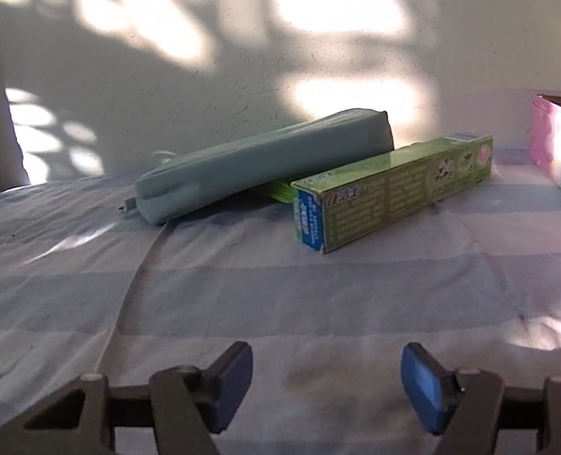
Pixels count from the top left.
Prompt: What depth would a depth sensor at the camera report for the teal pouch at (261, 167) (inches)? Leave out the unit.
Response: 12.4

Prompt: Nearer to camera: point (17, 243), or the green box at (392, 188)?
Response: green box at (392, 188)

Prompt: Depth reading at point (431, 111) (inches)? Leave out the unit.
Response: 17.1

Prompt: Check whether the distance from the camera to point (97, 183) exceeds 9 in. Return a boolean.
Response: True

Prompt: For this image, determine the depth of point (34, 281). [inches] Leave out the unit.
Response: 10.9

Prompt: What's the z-distance of point (275, 272) from the camera (inches)? Leave out the unit.
Response: 9.7

